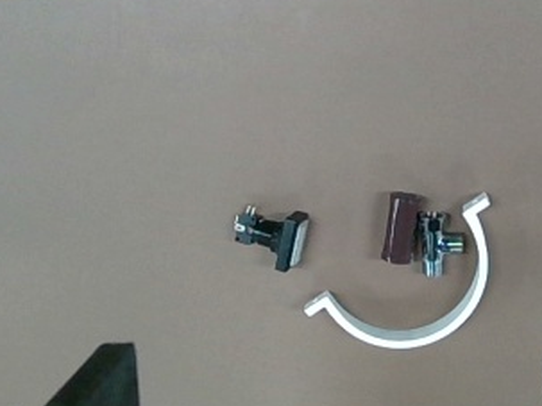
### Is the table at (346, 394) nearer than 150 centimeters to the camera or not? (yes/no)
yes

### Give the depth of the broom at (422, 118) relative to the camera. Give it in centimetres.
I'd need a view that shows the broom, and this one doesn't.

